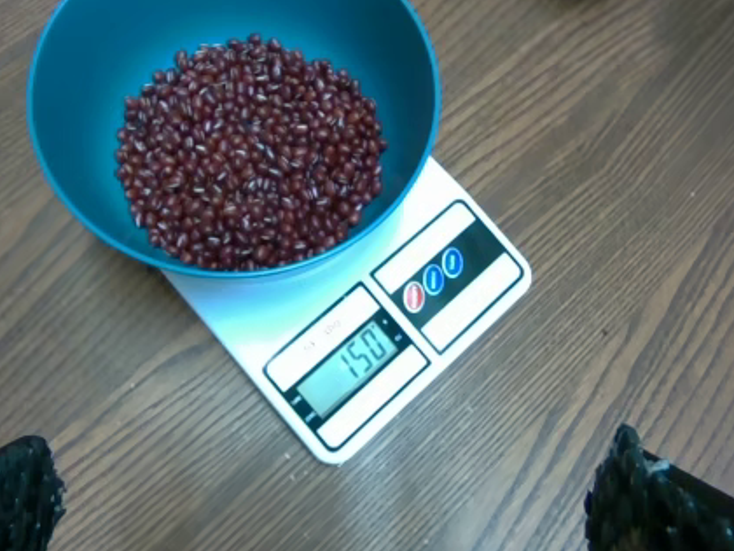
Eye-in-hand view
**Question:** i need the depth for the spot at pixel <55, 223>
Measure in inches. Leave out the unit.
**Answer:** 12.1

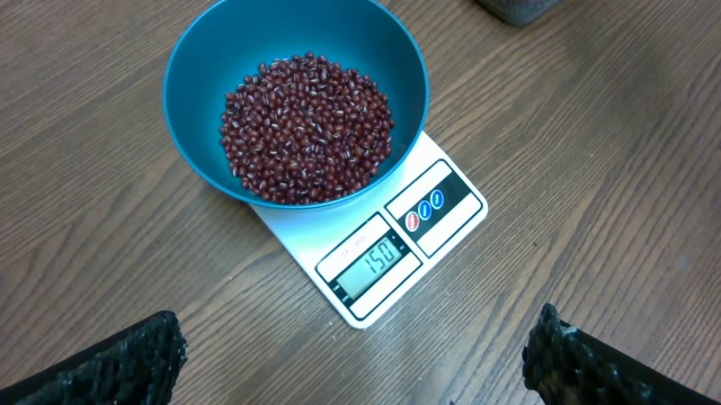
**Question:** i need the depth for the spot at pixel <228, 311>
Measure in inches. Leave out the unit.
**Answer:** 11.2

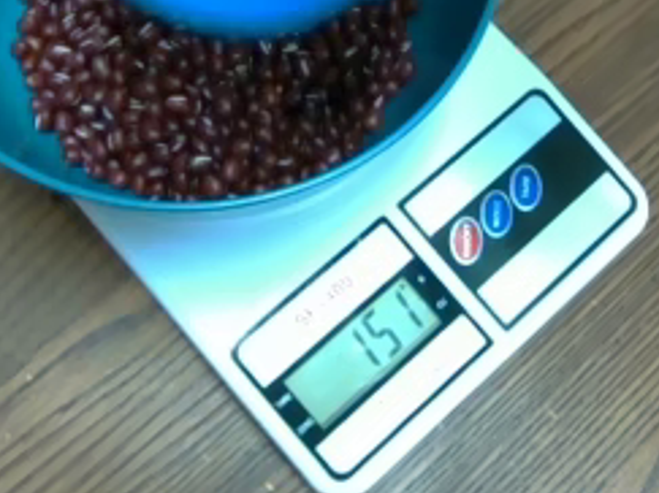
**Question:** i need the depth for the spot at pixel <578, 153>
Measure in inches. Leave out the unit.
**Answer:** 12.0

